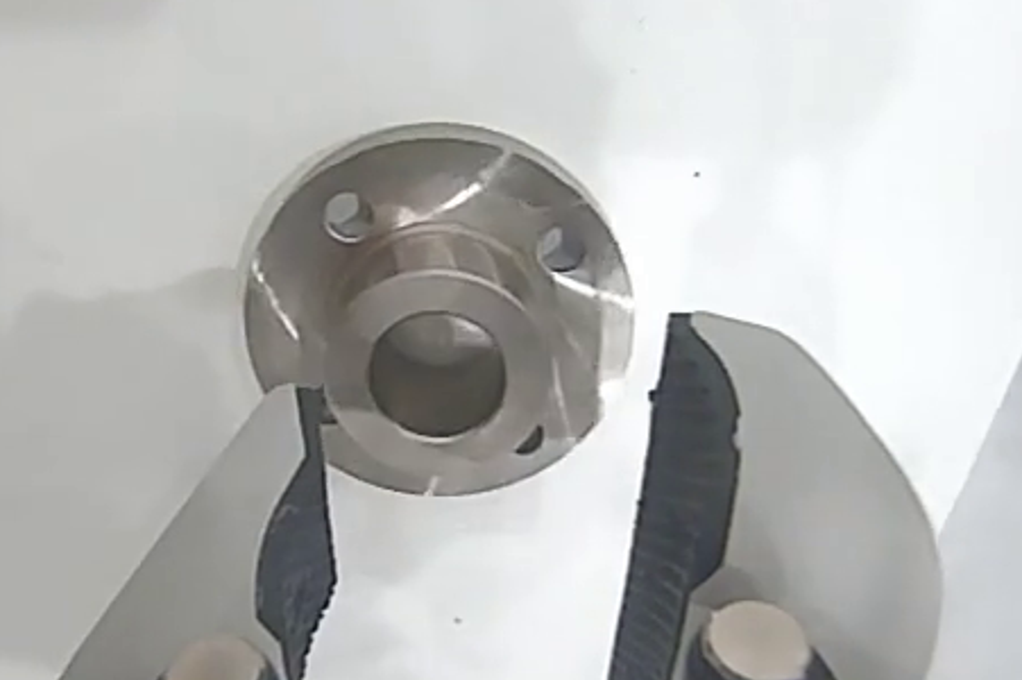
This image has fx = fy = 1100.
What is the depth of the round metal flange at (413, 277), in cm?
15.8
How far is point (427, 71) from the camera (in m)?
0.146
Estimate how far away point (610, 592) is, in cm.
18.7
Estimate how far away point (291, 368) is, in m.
0.161
